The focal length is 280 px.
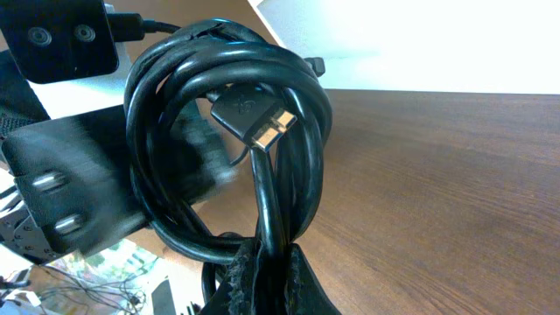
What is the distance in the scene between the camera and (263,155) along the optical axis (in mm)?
88

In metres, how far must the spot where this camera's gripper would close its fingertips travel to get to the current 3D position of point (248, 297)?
0.035

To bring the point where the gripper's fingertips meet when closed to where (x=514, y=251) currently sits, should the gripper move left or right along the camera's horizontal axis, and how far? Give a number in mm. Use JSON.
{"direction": "right", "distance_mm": 311}

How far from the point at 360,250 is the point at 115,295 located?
2.556 meters

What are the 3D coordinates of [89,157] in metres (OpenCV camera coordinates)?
(-0.085, 0.001, 0.128)

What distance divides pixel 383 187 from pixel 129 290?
8.564ft

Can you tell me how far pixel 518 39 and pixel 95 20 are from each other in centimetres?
59.0

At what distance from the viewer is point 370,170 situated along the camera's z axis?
62.9 cm

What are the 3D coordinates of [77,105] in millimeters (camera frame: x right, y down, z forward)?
(-111, -28, 155)

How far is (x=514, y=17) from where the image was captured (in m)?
0.437

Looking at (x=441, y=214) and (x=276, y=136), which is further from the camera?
(x=441, y=214)

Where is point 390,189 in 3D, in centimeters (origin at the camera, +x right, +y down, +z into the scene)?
(22.3, 6.6, 56.0)

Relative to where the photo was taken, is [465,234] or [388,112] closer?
[465,234]

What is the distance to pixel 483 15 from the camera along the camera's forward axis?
46.6 cm

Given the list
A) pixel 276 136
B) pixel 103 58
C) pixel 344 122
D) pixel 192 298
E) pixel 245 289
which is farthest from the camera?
pixel 344 122

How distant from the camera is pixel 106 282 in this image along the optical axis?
2352 millimetres

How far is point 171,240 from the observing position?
11.2 centimetres

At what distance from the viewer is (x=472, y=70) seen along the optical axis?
556 mm

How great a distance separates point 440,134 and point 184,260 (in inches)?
29.78

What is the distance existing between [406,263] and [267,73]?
0.458m

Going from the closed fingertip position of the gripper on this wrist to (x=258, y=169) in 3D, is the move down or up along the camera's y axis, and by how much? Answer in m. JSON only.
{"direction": "up", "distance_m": 0.031}

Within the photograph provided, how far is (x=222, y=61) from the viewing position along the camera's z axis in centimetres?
8.3

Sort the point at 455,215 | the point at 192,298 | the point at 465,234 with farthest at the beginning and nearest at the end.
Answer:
the point at 192,298 → the point at 455,215 → the point at 465,234

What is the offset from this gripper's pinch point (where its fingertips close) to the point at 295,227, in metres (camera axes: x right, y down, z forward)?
(0.006, -0.009, 0.008)

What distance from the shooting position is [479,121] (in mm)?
537

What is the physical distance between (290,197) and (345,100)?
0.851 meters
